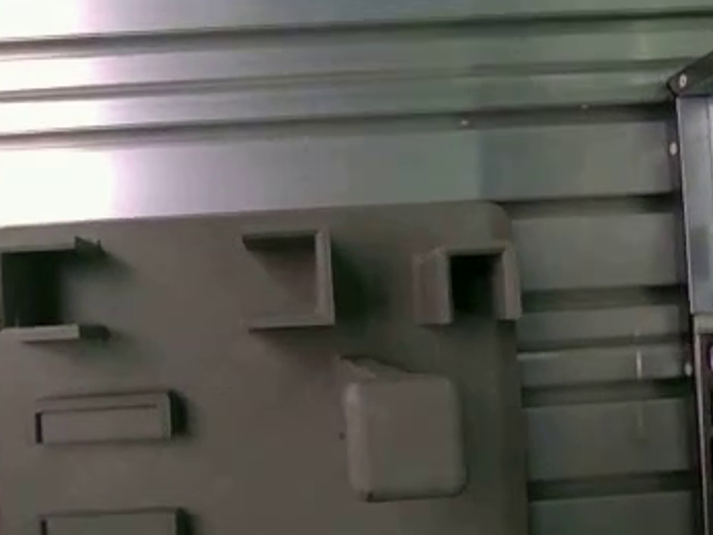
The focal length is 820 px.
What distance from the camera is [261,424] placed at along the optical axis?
1.083 feet

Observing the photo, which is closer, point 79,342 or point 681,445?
point 79,342

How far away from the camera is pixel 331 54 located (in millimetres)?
351

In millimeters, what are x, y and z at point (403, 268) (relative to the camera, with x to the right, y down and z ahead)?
(19, 1, 341)

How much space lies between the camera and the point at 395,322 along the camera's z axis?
1.113 ft

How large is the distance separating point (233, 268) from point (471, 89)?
5.01 inches

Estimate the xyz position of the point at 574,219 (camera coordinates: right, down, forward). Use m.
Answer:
(0.092, -0.020, 0.356)

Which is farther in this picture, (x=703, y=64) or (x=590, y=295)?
(x=590, y=295)

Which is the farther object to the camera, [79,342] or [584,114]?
[584,114]

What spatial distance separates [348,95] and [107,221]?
0.374 ft

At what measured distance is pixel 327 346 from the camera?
1.099 ft

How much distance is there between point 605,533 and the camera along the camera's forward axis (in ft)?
1.15

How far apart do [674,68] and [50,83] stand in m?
0.27

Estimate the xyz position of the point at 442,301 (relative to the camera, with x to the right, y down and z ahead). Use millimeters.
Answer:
(31, 13, 302)

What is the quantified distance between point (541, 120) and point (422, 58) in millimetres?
57

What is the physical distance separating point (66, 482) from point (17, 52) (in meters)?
0.18

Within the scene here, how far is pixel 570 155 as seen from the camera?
0.36 meters

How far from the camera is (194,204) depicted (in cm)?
34.0

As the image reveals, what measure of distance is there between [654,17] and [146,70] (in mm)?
220

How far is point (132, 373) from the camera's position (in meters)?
0.33

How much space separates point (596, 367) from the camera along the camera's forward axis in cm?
35.3
